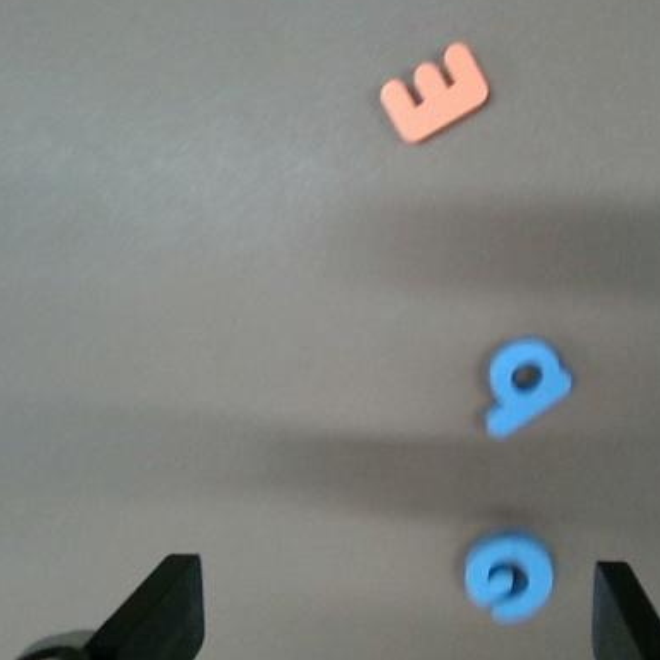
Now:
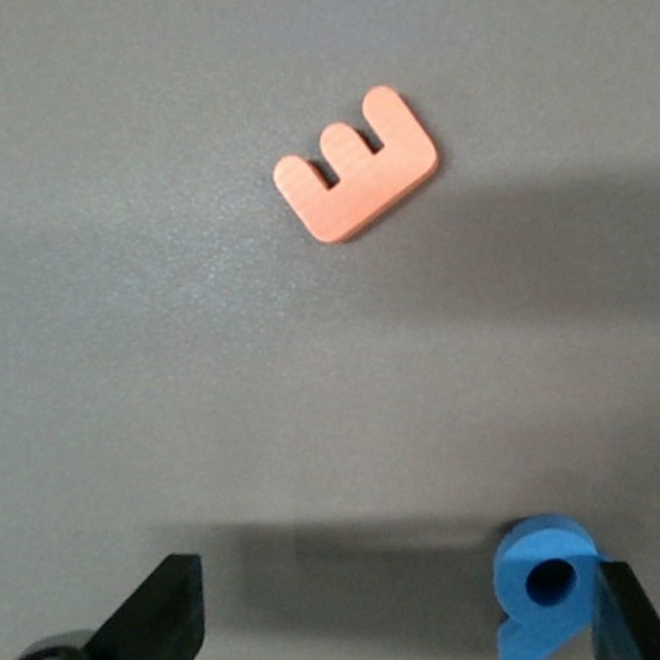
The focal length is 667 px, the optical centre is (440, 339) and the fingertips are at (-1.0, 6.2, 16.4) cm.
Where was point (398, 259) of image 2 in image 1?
[452, 158]
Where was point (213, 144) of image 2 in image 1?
[338, 67]
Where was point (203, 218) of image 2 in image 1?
[324, 116]
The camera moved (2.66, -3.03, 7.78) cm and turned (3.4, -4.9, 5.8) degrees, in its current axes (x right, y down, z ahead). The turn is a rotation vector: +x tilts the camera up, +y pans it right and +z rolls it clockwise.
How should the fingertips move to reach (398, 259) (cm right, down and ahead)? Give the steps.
In image 1: (452, 158)
Lens distortion: small
Corrected for the turn = (452, 158) rotated by (-3.4, 4.9, -5.8) degrees = (492, 196)
Shift in x = 492 − 398 = 94 px
Pixels from centre = 492 − 440 = 52 px
Depth = (focal length × move right − pixels from centre × move ahead) ÷ shift = (667 × 2.66 − 52 × 7.78) ÷ 94 = (1774.22 − 404.56) ÷ 94 = 1369.66 ÷ 94 = 14.6 cm
Right of the camera = (x − centre x) × depth ÷ focal length = (398 − 440) × 14.6 ÷ 667 = -0.9 cm
Down from the camera = (y − centre y) × depth ÷ focal length = (259 − 339) × 14.6 ÷ 667 = -1.8 cm
From the fingertips = (right, down, depth) − fingertips = (-0.9, -1.8, 14.6) − (-1.0, 6.2, 16.4) = (0.1, -8.0, -1.8) cm
If I closed now, would that point be between the fingertips? no
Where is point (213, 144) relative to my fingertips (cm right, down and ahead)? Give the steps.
In image 1: (338, 67)
Lens distortion: small
Corrected for the turn = (338, 67) rotated by (-3.4, 4.9, -5.8) degrees = (373, 123)
Shift in x = 373 − 213 = 160 px
Pixels from centre = 373 − 440 = -67 px
Depth = (focal length × move right − pixels from centre × move ahead) ÷ shift = (667 × 2.66 − (-67) × 7.78) ÷ 160 = (1774.22 − (-521.26)) ÷ 160 = 2295.48 ÷ 160 = 14.3 cm
Right of the camera = (x − centre x) × depth ÷ focal length = (213 − 440) × 14.3 ÷ 667 = -4.9 cm
Down from the camera = (y − centre y) × depth ÷ focal length = (144 − 339) × 14.3 ÷ 667 = -4.2 cm
From the fingertips = (right, down, depth) − fingertips = (-4.9, -4.2, 14.3) − (-1.0, 6.2, 16.4) = (-3.9, -10.4, -2.1) cm
If I closed now, would that point be between the fingertips? no
